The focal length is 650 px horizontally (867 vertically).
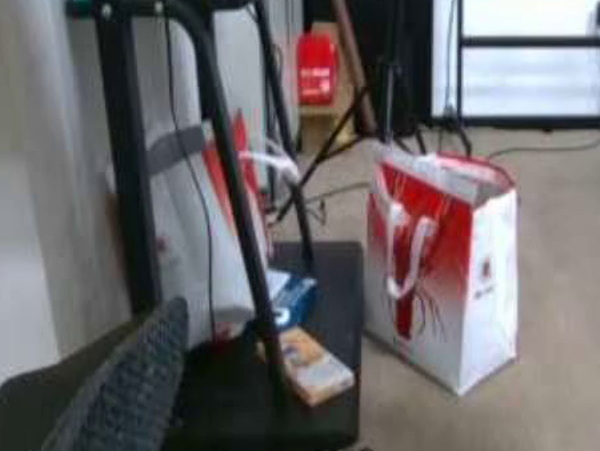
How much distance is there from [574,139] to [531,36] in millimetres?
403

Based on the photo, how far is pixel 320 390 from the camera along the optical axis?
3.613 feet

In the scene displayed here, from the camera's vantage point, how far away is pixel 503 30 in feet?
9.22

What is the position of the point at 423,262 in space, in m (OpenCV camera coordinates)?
(0.244, 0.055, 1.249)

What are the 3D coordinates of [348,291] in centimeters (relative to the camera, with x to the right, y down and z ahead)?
(11.2, 11.1, 143.1)

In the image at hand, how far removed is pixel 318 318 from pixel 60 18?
2.069ft

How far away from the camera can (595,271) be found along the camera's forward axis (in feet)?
5.41

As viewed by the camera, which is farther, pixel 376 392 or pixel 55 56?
pixel 376 392

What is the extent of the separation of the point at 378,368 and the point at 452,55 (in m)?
1.73

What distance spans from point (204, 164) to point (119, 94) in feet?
0.64

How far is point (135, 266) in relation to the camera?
3.493 feet

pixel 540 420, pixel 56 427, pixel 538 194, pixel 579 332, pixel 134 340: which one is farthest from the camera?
pixel 538 194

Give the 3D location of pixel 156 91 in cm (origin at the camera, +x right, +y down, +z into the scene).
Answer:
(-26.9, -19.1, 132.8)

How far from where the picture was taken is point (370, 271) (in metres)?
1.40

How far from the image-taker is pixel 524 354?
1.34 metres

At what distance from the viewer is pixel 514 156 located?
251.3 cm

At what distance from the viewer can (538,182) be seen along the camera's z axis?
7.427 ft

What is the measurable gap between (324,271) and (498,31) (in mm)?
1691

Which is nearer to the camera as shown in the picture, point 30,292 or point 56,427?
point 56,427

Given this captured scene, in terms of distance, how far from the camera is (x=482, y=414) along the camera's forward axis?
1.18m

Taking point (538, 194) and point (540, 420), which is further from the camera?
point (538, 194)

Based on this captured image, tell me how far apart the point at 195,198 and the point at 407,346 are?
0.49 meters

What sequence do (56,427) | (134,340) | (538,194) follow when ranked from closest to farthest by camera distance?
(56,427) → (134,340) → (538,194)
